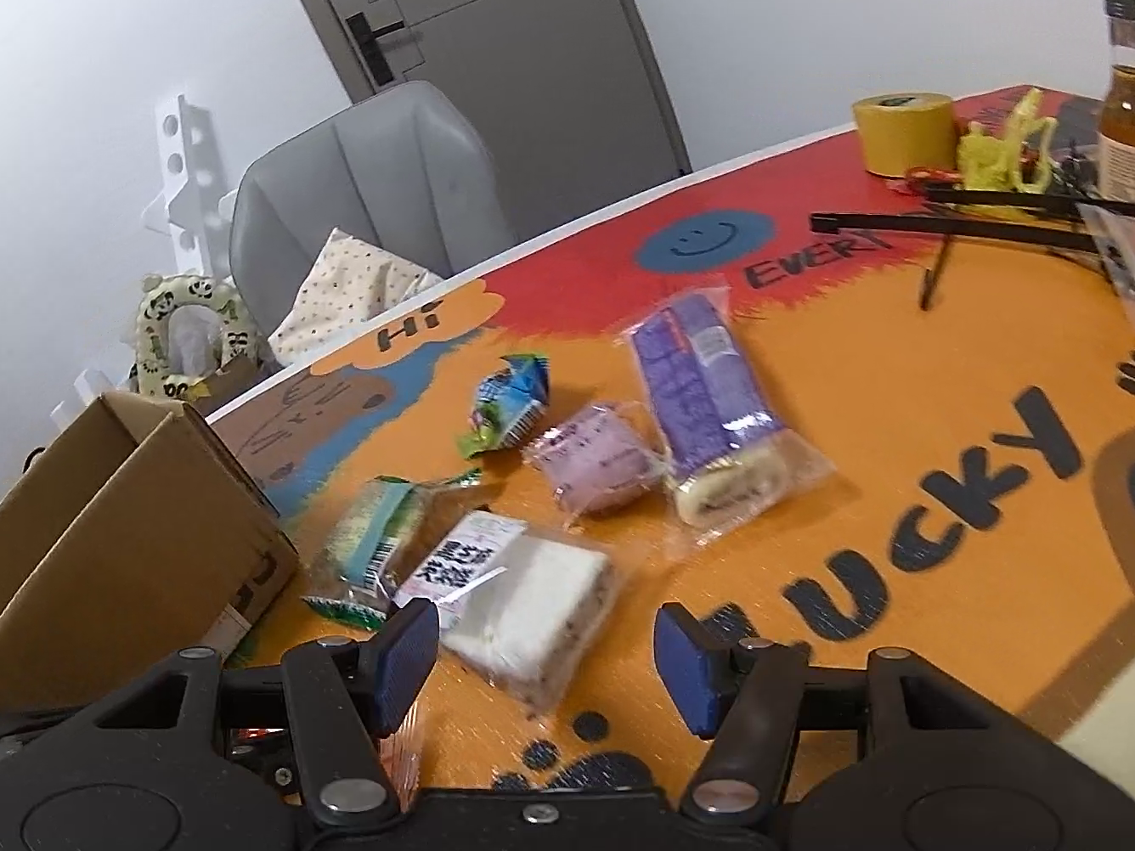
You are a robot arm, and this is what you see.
[request] If the robot kept only the left half of the image, would the part of the open cardboard box near 99,530 still be visible?
[reply] Yes
[request] A robot reported the white sesame sandwich pack as the less distant object compared with the small blue-green packet near 511,402. Was that report accurate?
[reply] Yes
[request] Does nudging the purple roll cake toward the left edge of the picture mean closing in on the small blue-green packet near 511,402 sideways?
[reply] Yes
